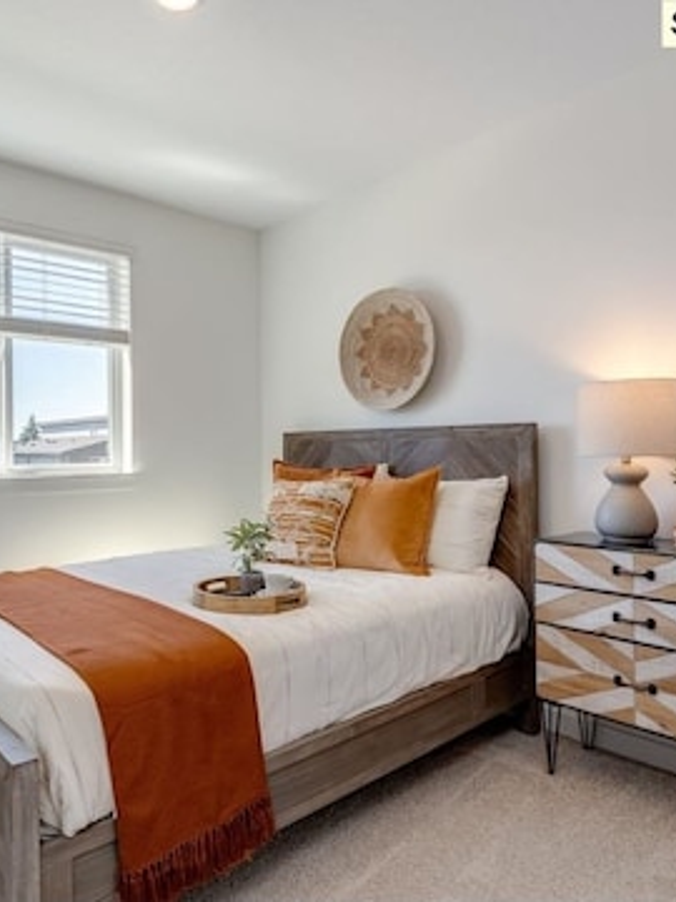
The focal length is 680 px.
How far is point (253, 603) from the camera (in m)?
2.18
